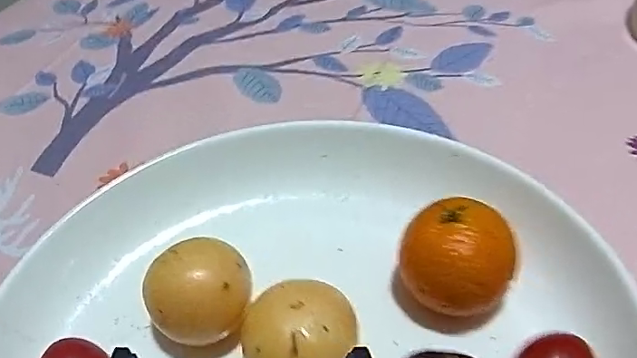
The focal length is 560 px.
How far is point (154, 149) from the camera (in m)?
0.322
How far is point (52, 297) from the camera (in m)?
0.229
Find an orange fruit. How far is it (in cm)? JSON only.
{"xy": [458, 247], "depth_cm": 18.5}
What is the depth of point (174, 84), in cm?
36.8
